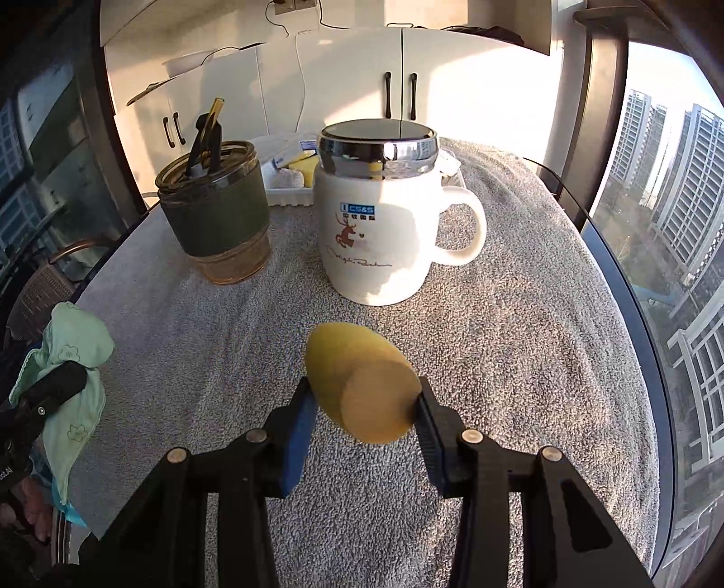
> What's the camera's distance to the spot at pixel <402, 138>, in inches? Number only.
5.0
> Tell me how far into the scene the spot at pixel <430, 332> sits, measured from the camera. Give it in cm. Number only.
19.1
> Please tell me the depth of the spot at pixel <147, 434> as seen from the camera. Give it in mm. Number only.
141
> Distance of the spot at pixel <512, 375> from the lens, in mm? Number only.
165
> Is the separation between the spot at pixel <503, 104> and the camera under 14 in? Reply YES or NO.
NO
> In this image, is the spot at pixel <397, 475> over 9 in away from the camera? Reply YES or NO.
NO
